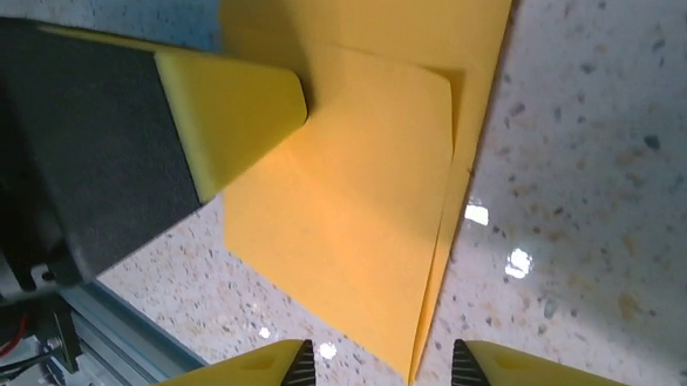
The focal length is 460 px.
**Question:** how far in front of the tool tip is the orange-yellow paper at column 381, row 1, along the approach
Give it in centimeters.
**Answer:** 4.9cm or so.

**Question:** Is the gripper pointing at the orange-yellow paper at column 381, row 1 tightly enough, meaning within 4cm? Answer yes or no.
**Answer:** No.

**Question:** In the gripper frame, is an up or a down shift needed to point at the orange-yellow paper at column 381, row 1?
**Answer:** It's up.

